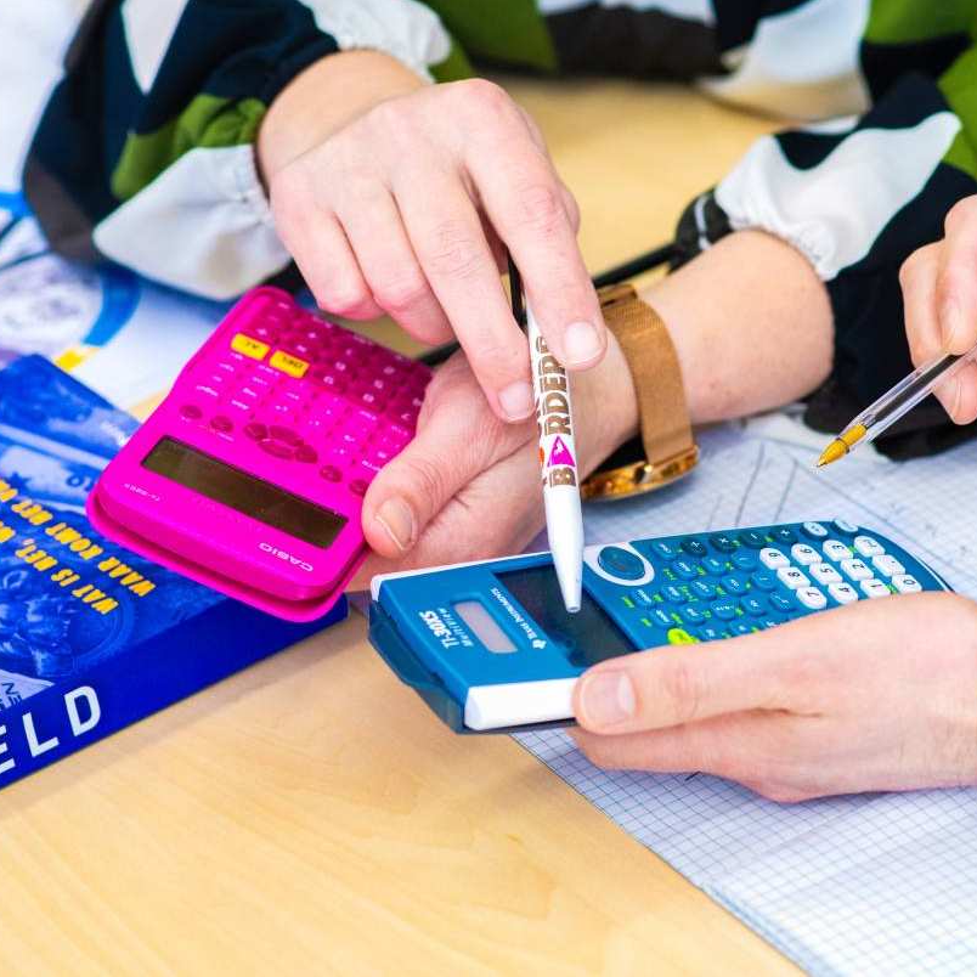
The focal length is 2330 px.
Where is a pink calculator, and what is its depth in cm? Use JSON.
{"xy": [264, 457], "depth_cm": 75.8}
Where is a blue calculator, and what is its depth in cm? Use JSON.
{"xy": [627, 608], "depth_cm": 71.5}
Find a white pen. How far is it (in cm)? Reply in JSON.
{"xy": [558, 464], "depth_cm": 73.0}
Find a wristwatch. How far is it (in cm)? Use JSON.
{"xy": [653, 402], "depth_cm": 84.0}
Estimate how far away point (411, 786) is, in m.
0.71
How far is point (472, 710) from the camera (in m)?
0.67
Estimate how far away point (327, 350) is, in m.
0.81
